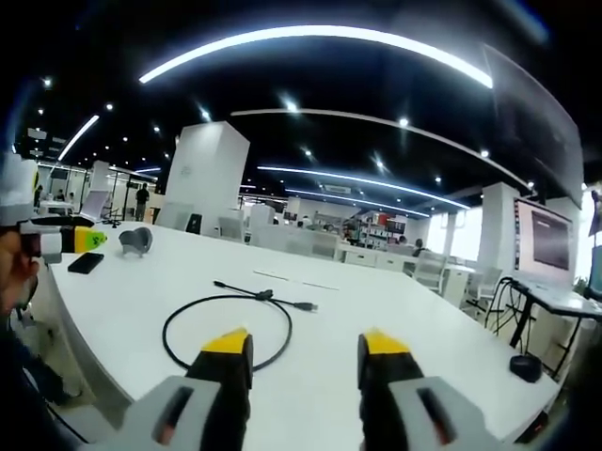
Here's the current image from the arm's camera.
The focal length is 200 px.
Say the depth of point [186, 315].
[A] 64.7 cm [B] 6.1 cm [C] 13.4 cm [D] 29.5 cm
D
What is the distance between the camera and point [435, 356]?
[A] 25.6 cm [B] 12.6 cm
A
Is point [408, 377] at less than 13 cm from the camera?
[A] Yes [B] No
A
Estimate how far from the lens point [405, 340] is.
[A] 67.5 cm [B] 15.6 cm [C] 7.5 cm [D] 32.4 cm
D
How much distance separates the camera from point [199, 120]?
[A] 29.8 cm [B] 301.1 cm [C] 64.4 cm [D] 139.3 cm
B
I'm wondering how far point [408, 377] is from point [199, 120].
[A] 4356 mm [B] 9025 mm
A
